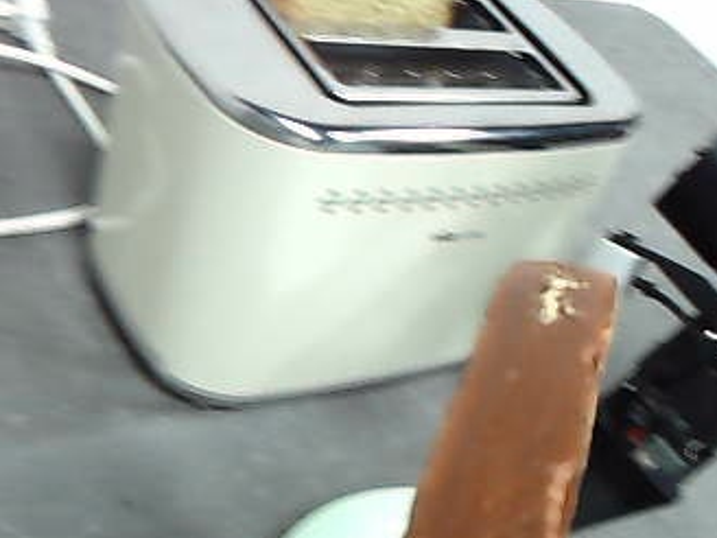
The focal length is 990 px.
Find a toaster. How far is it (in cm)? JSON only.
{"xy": [318, 200], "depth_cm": 42.1}
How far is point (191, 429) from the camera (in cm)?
50.4
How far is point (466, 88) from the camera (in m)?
0.475
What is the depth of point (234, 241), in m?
0.432
